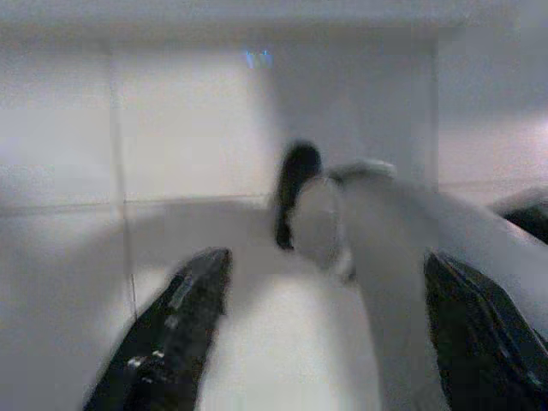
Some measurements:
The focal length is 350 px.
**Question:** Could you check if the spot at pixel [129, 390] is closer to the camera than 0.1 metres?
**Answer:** Yes

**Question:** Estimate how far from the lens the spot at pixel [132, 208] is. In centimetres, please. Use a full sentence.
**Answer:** Looking through the camera, the spot at pixel [132, 208] is about 57.9 centimetres away.

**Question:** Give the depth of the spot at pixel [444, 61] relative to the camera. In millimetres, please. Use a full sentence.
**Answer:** The estimated depth of the spot at pixel [444, 61] from the camera is 637 millimetres.

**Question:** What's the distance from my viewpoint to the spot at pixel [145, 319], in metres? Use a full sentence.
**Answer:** The z-distance from the camera to the spot at pixel [145, 319] is 0.081 metres.

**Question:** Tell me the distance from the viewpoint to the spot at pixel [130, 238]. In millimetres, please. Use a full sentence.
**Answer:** Looking through the camera, the spot at pixel [130, 238] is about 582 millimetres away.

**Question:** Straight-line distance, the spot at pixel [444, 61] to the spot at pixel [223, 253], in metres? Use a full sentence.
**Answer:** The vector from the spot at pixel [444, 61] to the spot at pixel [223, 253] has a length of 0.677 metres.

